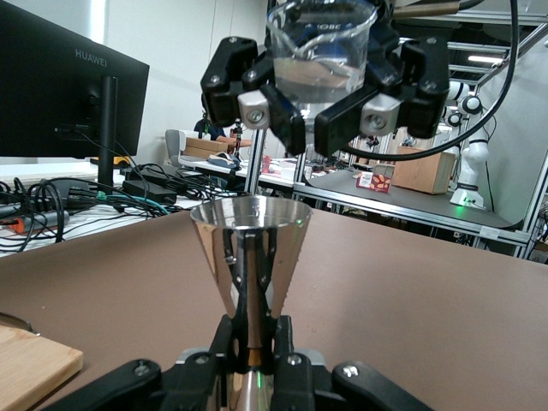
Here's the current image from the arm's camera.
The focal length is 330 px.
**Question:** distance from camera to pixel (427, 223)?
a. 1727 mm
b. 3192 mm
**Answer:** a

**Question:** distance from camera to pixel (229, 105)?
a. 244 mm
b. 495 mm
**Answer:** a

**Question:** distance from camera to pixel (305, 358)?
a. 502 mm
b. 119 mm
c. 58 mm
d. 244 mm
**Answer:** b

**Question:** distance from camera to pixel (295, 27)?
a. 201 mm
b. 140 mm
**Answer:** a

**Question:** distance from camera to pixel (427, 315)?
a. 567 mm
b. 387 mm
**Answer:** a

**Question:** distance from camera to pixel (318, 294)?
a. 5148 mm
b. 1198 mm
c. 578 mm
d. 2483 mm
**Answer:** c

